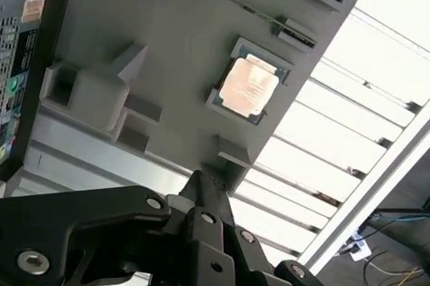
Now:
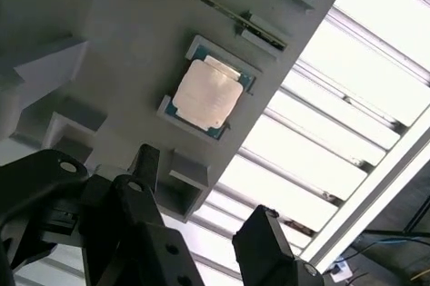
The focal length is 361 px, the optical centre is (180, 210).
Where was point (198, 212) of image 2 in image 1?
[238, 188]
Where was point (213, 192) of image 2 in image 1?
[250, 170]
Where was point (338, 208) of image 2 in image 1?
[360, 181]
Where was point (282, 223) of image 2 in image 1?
[310, 197]
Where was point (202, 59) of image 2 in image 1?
[244, 57]
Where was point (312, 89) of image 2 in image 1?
[336, 77]
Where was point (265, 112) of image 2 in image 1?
[296, 99]
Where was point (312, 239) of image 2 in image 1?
[337, 209]
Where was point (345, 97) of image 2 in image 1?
[365, 83]
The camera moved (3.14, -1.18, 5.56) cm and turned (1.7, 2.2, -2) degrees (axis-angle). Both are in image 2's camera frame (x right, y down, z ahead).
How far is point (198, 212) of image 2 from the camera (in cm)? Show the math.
Match in image 1: (238, 188)
Lens distortion: small
Without the rotation = (238, 188) rotated by (-1.7, -2.2, 2) degrees = (224, 201)
Disparity in x = 224 - 198 = 26 px
Pixels from centre = 224 - 180 = 44 px
Depth = (focal length * move right - pixels from centre * move ahead) / disparity = (361 * 3.14 - 44 * 5.56) / 26 = (1133.54 - 244.64) / 26 = 888.9 / 26 = 34.2 cm
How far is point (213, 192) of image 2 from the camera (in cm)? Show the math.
Match in image 1: (250, 170)
Lens distortion: small
Without the rotation = (250, 170) rotated by (-1.7, -2.2, 2) degrees = (237, 183)
Disparity in x = 237 - 213 = 24 px
Pixels from centre = 237 - 180 = 57 px
Depth = (focal length * move right - pixels from centre * move ahead) / disparity = (361 * 3.14 - 57 * 5.56) / 24 = (1133.54 - 316.92) / 24 = 816.62 / 24 = 34.0 cm
